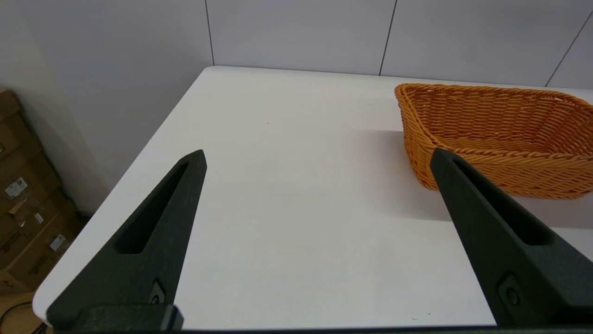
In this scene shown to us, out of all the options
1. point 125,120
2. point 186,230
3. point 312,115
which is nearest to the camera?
point 186,230

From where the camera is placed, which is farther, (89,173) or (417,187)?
(89,173)

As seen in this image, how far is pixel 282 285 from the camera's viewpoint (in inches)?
11.56

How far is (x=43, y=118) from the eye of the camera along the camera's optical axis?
2.977ft

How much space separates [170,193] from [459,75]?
786mm

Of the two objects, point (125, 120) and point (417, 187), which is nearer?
point (417, 187)

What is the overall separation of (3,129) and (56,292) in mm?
883

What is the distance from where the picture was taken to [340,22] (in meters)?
0.640

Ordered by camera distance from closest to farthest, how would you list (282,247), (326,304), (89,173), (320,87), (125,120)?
(326,304)
(282,247)
(320,87)
(125,120)
(89,173)

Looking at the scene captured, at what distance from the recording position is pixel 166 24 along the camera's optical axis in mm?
648

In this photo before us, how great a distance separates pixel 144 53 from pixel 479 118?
715mm

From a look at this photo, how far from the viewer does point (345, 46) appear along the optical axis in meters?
0.673

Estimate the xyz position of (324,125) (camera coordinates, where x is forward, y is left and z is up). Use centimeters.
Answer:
(53.0, -4.2, 8.1)

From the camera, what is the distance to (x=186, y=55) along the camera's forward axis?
69.3 cm

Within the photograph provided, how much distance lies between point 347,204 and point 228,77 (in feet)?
1.392

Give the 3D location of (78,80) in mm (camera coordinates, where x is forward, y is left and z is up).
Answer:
(741, 556, 228)

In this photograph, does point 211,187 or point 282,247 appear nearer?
point 282,247

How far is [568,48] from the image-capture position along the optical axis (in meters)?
0.669

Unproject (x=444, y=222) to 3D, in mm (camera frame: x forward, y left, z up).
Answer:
(373, -179, -64)

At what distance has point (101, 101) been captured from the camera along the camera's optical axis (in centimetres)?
78.1

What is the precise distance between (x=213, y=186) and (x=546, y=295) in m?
0.369

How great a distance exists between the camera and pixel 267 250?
0.323 meters

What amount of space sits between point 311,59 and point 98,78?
1.736 ft
